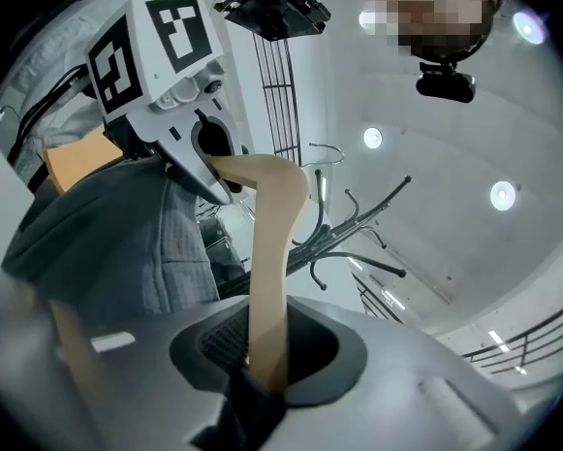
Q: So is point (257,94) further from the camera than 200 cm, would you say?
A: yes
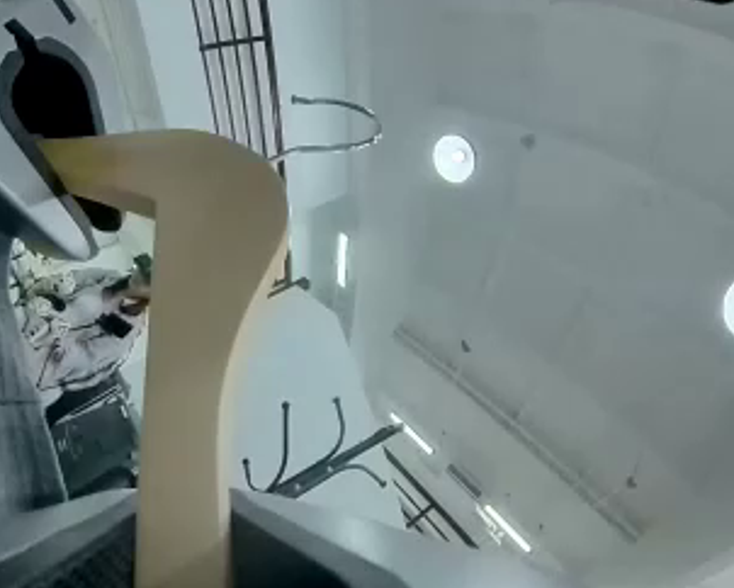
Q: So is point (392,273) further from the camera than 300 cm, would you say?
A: yes
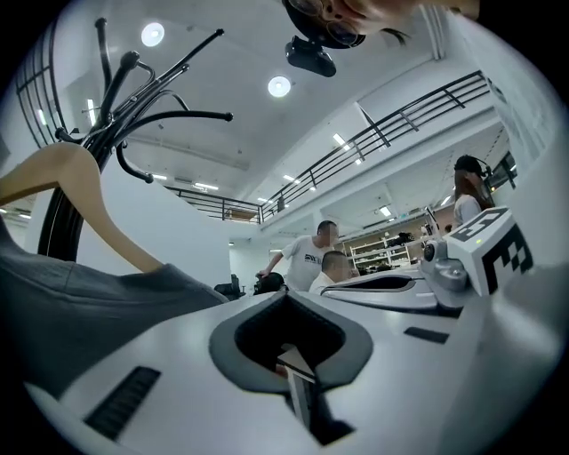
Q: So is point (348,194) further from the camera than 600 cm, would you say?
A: no
